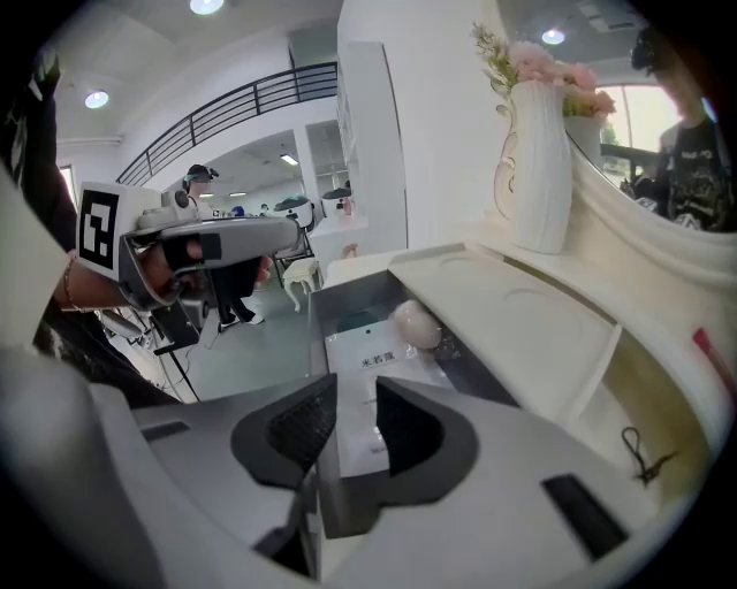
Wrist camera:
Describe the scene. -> A gripper reaches toward an open grey box holding a white packet and a pale pink rounded item, on a white table with a mirror and a vase of flowers. Another gripper device with a black-and-white marker is on the left. Behind is a bright white room with an upper railing, a stool and a person in dark clothes.
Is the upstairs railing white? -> No, it's black.
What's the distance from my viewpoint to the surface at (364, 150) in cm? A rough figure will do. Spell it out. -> seventy-nine centimetres
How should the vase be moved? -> Grip it gently around the body and keep it upright so the flowers don't fall out or knock the mirror.
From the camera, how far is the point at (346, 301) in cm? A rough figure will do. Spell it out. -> twenty-five centimetres
